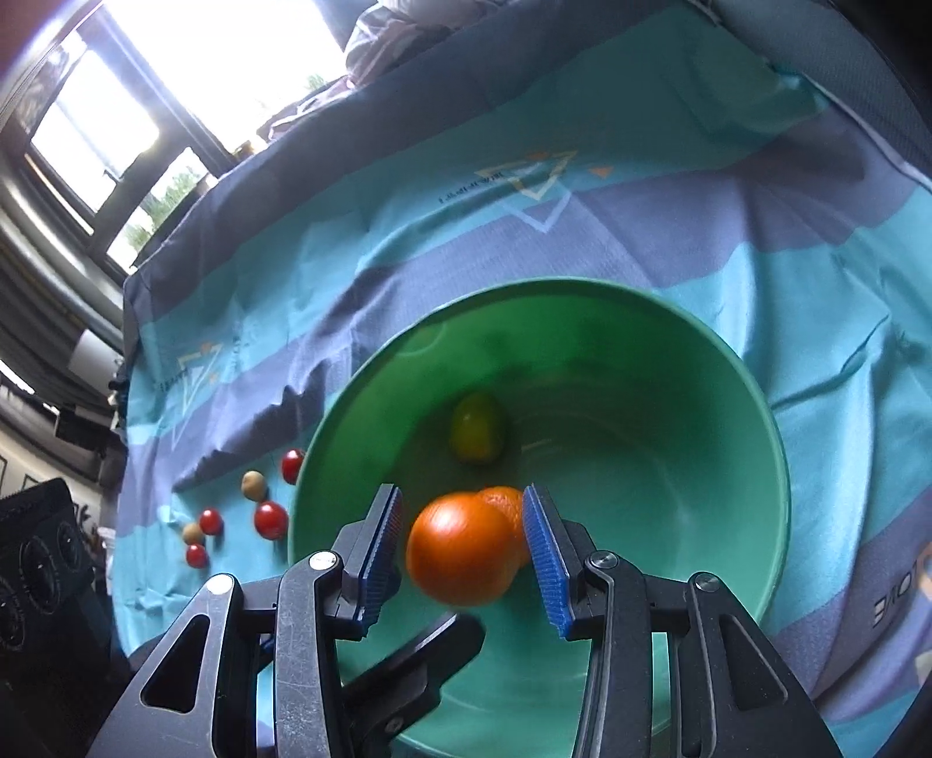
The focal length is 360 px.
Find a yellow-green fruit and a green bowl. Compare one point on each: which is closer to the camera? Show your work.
Yellow-green fruit: pixel (478, 435), depth: about 19.6 cm
Green bowl: pixel (751, 408), depth: about 9.3 cm
Depths: 9.3 < 19.6
Answer: green bowl
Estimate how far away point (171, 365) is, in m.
0.511
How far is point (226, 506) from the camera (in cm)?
30.0
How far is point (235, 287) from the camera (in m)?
0.483
